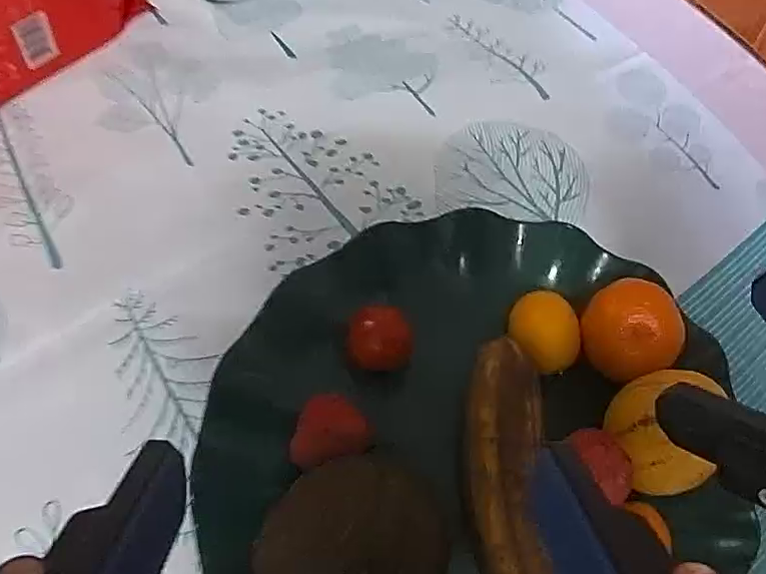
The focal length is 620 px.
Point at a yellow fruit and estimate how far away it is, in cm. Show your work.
Position in the image: (546, 328)
Opposite edges: (520, 297), (574, 362)
Size in pixels = sqrt((574 - 520)^2 + (362 - 297)^2) = 85 px
Actual size ≈ 3.6 cm
Depth = focal length * actual size / size in pixels = 620 * 3.6 / 85 = 26.3 cm
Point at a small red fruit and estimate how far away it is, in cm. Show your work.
Position in the image: (379, 333)
Opposite edges: (346, 338), (412, 338)
Size in pixels = 412 - 346 = 66 px
Actual size ≈ 2.6 cm
Depth = focal length * actual size / size in pixels = 620 * 2.6 / 66 = 24.4 cm
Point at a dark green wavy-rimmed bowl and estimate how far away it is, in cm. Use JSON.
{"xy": [457, 269], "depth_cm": 27.7}
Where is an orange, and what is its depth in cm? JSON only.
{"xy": [635, 333], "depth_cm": 23.6}
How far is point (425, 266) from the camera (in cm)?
27.6
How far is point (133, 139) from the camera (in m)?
0.333
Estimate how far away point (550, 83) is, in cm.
36.2
